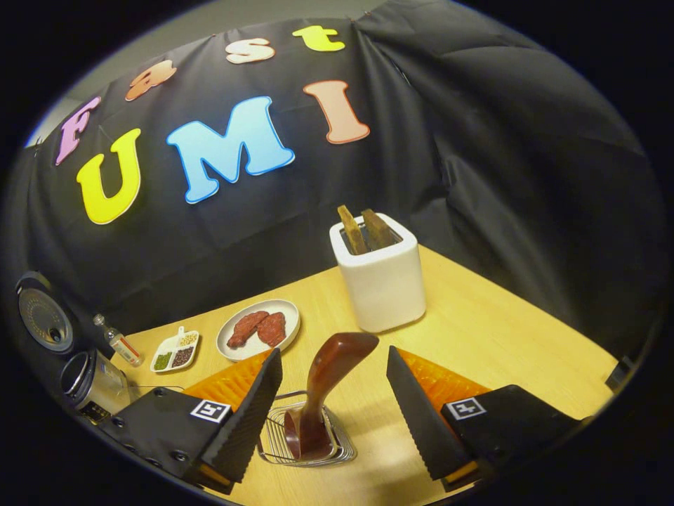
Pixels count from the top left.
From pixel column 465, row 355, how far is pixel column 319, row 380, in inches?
9.8 inches.
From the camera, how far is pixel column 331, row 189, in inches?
28.2 inches.
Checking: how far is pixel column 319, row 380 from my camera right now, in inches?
4.6 inches.
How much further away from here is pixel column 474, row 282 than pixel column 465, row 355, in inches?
5.4 inches.
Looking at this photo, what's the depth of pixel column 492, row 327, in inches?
10.9 inches.
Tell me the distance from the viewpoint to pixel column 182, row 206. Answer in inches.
22.6 inches.
